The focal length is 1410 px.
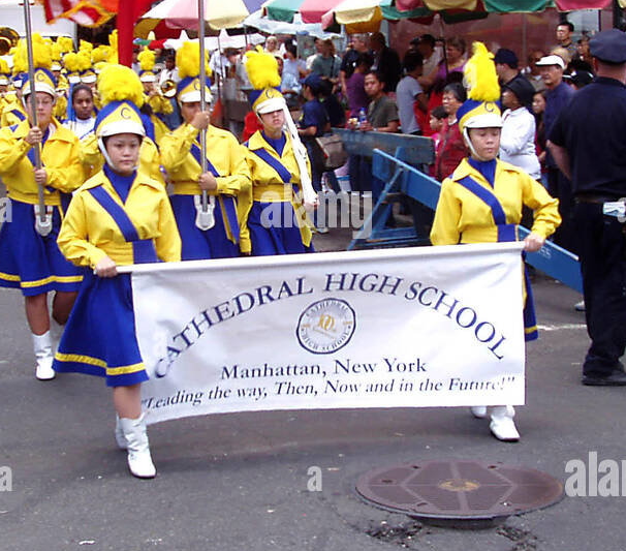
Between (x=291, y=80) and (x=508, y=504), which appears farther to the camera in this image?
(x=291, y=80)

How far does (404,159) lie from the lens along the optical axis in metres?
12.9

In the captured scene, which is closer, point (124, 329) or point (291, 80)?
point (124, 329)

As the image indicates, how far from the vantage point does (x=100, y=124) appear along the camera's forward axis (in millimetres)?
7240

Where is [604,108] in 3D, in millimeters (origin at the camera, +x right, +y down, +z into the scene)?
(1747, -1002, 8430)

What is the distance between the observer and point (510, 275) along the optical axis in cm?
720

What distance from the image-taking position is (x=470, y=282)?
7.17 metres

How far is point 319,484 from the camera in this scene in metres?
6.50

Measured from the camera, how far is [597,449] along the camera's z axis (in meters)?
7.02

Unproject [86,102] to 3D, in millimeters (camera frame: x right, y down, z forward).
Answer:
(-1825, -1389, 11348)

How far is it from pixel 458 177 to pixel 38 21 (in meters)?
32.0

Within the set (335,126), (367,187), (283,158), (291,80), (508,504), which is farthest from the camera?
(291,80)

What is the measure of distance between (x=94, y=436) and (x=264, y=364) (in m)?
1.13

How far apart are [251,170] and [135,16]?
1198 mm

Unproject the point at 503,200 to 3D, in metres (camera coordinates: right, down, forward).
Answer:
(1.01, -0.40, 7.50)

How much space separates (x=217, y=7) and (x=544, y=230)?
11.6 meters

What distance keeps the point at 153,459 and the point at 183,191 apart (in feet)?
8.17

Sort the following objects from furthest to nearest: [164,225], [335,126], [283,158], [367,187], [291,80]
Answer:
[291,80]
[335,126]
[367,187]
[283,158]
[164,225]

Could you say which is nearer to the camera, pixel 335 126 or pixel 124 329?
pixel 124 329

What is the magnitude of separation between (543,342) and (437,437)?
2.70 metres

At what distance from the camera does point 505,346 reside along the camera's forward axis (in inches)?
283

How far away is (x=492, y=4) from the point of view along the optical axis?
40.7 feet

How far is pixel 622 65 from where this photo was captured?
8.46 metres
